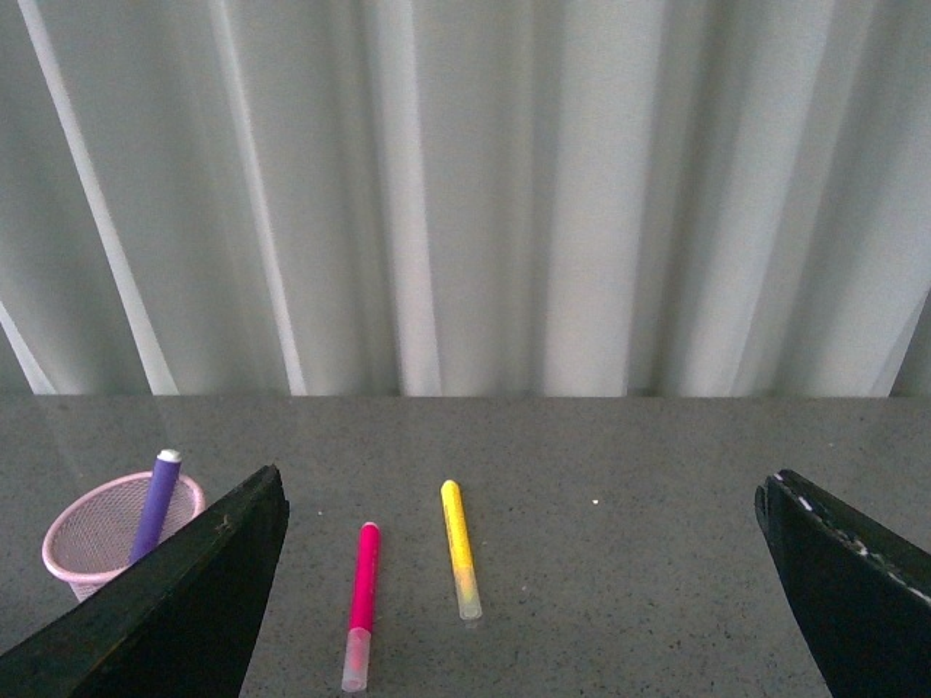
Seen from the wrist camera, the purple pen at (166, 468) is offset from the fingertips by 7 inches left.
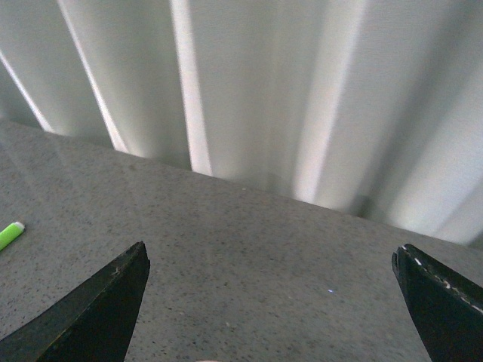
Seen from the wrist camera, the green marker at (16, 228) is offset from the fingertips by 11 inches left.
